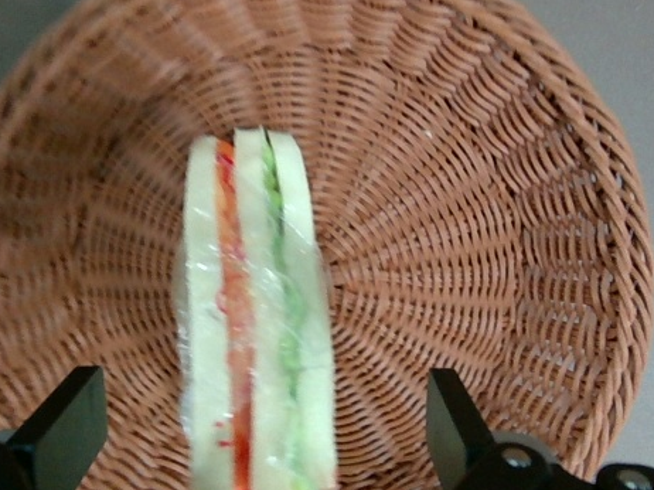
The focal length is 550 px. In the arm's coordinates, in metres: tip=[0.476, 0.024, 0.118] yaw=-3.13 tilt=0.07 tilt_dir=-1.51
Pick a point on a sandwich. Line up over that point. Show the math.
Sandwich: at (249, 333)
Where the gripper would land: (274, 352)
Offset right in the image ≈ -0.009 m
Offset up in the image ≈ 0.005 m
Image right, in the arm's axes = (cos(yaw), sin(yaw)) = (cos(-3.13), sin(-3.13)) = (-1.000, -0.012)
Image up, in the arm's axes = (-sin(yaw), cos(yaw)) = (0.012, -1.000)
Move = offset right × image right + offset up × image up = -0.009 × (-1.000, -0.012) + 0.005 × (0.012, -1.000) = (0.009, -0.005) m
Target = tip + move = (0.476, 0.024) + (0.009, -0.005) = (0.485, 0.019) m
Length of the move = √(0.009² + (-0.005)²) = 0.010 m
Lined up to begin with (within 0.02 m)? 0.010 < 0.02, so yes
